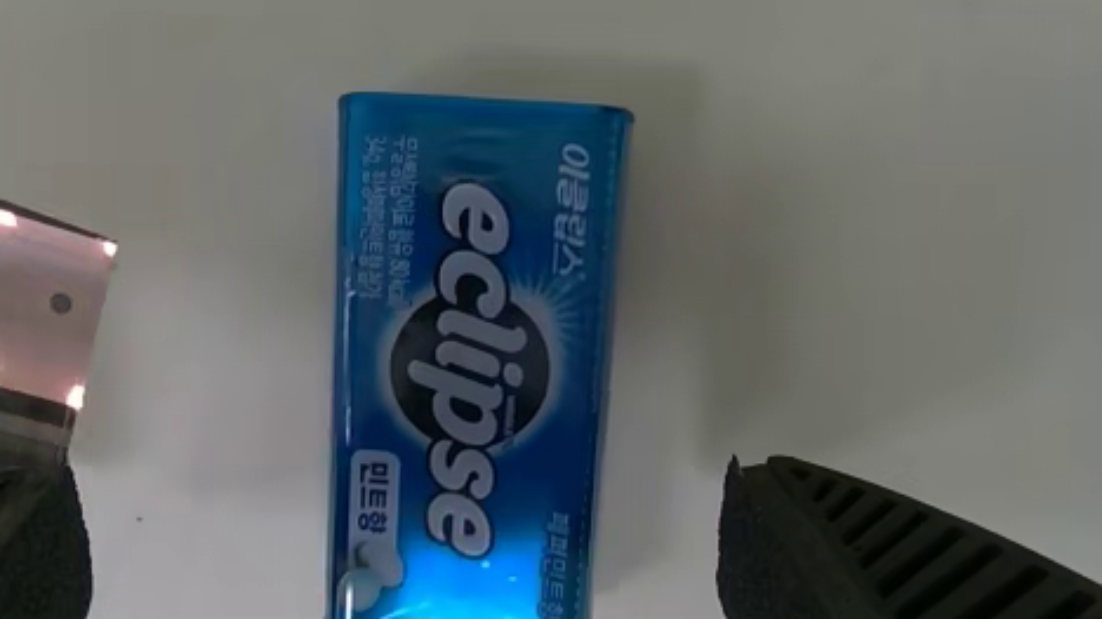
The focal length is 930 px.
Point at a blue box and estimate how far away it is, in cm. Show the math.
Location: (476, 203)
Opposite edges: (336, 368), (606, 382)
Apparent span = √((606 - 336)² + (382 - 368)²) = 270 px
True span ≈ 3.7 cm
Distance from the camera = focal length × true span / apparent span = 930 × 3.7 / 270 = 12.7 cm
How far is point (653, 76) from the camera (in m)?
0.142
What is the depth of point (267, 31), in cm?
14.1
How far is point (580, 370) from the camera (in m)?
0.125
